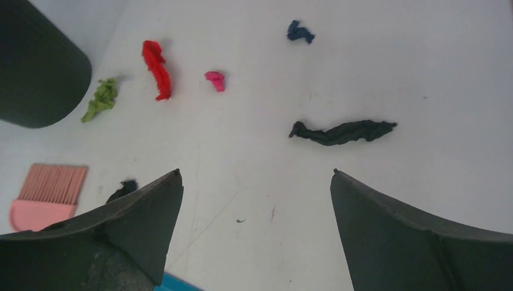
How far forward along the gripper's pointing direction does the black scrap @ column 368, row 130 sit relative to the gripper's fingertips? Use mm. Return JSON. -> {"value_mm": 157}
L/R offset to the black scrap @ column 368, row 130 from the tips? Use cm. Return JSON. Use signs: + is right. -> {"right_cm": 15}
